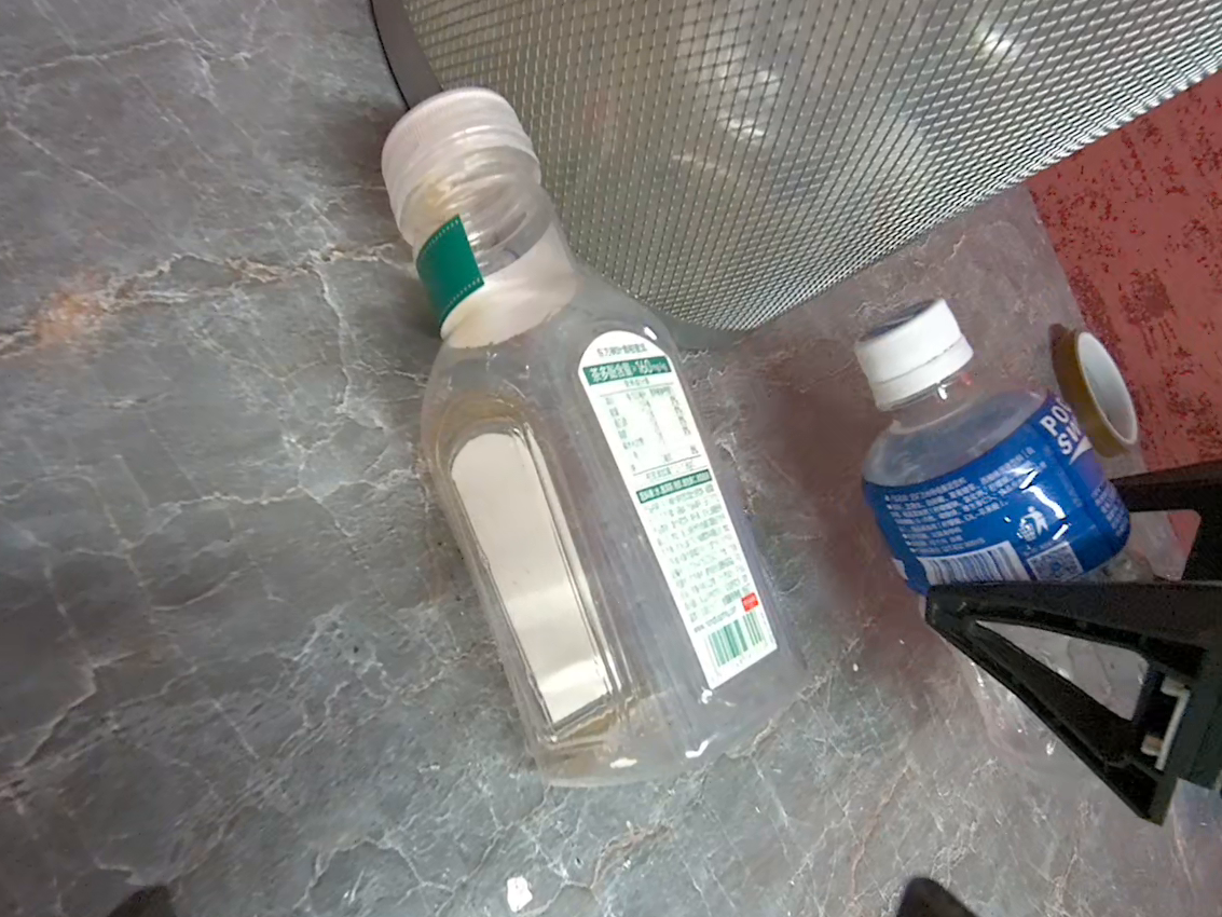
**Question:** After swapping the white label at 625,368 with the blue-labelled bottle at 991,498, is the white label at 625,368 on the right or left side of the blue-labelled bottle at 991,498, as seen by the camera?
**Answer:** Right

**Question:** Horizontally in the camera view, the space between the blue-labelled bottle at 991,498 and the white label at 625,368 lies on which side of the white label at 625,368, left or right?
**Answer:** Right

